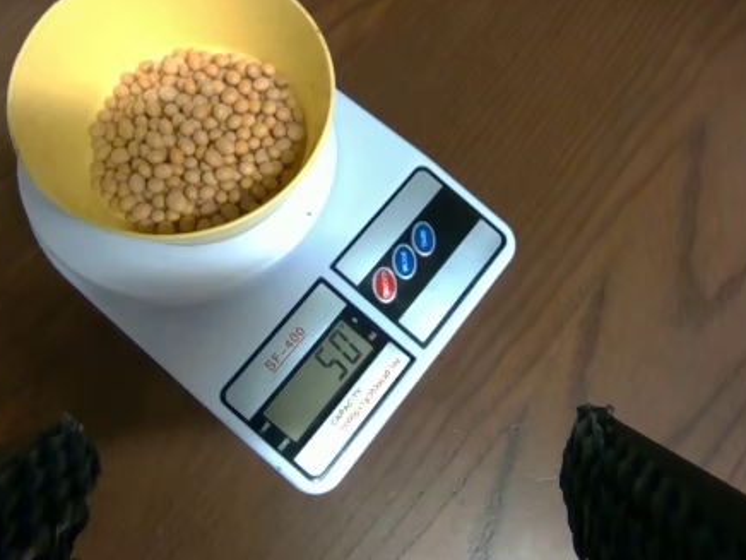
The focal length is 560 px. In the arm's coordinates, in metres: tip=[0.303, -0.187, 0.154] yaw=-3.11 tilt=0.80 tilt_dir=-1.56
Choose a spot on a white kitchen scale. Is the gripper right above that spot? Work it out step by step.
White kitchen scale: pixel (301, 355)
Where the gripper would land: (323, 450)
Error right in the picture ≈ -0.011 m
Error up in the picture ≈ 0.038 m
Picture right, in the arm's axes = (cos(yaw), sin(yaw)) = (cos(-3.11), sin(-3.11)) = (-1.000, -0.032)
Picture up, in the arm's axes = (-sin(yaw), cos(yaw)) = (0.032, -1.000)
Move = error right × picture right + error up × picture up = -0.011 × (-1.000, -0.032) + 0.038 × (0.032, -1.000) = (0.012, -0.038) m
Goal = tip + move = (0.303, -0.187) + (0.012, -0.038) = (0.315, -0.225) m
Length of the move = √(0.012² + (-0.038)²) = 0.040 m
Lined up (within 0.02 m)? 0.040 ≥ 0.02, so no
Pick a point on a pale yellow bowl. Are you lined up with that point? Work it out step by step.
Pale yellow bowl: pixel (156, 5)
Where the gripper would land: (323, 450)
Error right in the picture ≈ -0.074 m
Error up in the picture ≈ 0.175 m
Picture right, in the arm's axes = (cos(yaw), sin(yaw)) = (cos(-3.11), sin(-3.11)) = (-1.000, -0.032)
Picture up, in the arm's axes = (-sin(yaw), cos(yaw)) = (0.032, -1.000)
Move = error right × picture right + error up × picture up = -0.074 × (-1.000, -0.032) + 0.175 × (0.032, -1.000) = (0.080, -0.173) m
Goal = tip + move = (0.303, -0.187) + (0.080, -0.173) = (0.383, -0.360) m
Length of the move = √(0.080² + (-0.173)²) = 0.191 m
Lined up (within 0.02 m)? 0.191 ≥ 0.02, so no
